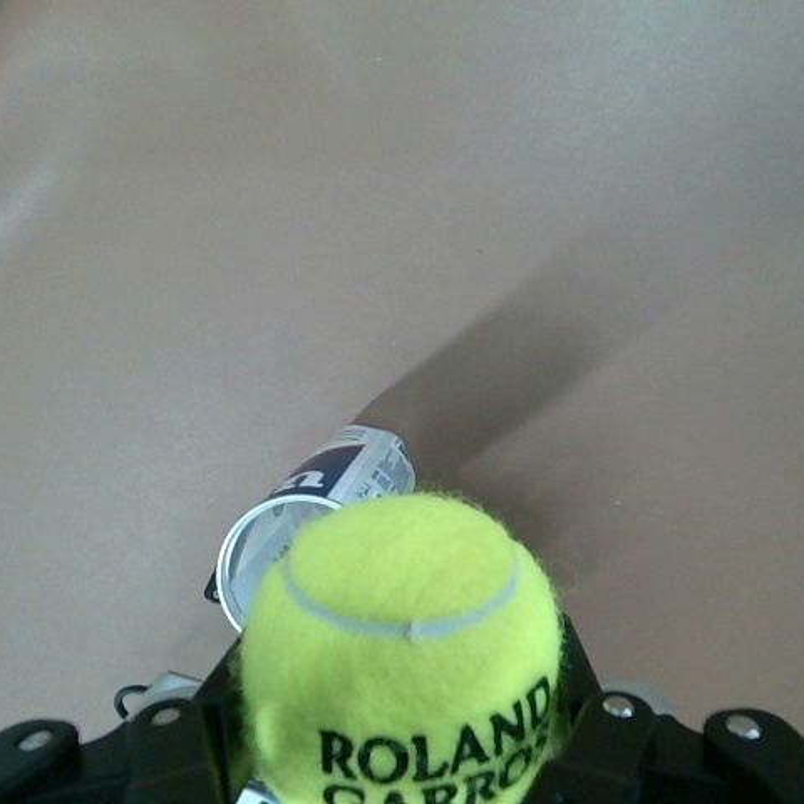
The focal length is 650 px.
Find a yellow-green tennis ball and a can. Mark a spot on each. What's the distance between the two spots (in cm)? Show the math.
Yellow-green tennis ball: pixel (402, 637), depth ≈ 11.0 cm
Can: pixel (365, 461), depth ≈ 40.8 cm
Gap in the image plane ≈ 4.6 cm
Depth gap = 40.8 − 11.0 = 29.8 cm
Straight-line distance = √(gap in the image plane² + depth gap²) = √(4.6² + 29.8²) = 30.2 cm
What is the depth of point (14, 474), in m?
0.52
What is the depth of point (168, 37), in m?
0.42
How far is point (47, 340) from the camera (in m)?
0.48
